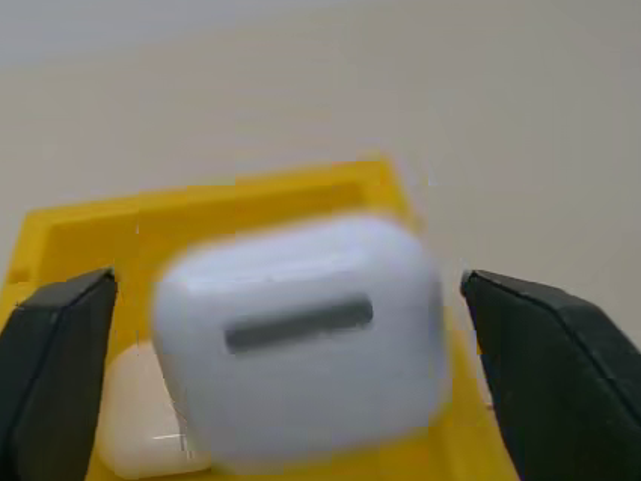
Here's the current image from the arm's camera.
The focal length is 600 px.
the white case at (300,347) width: 44 mm
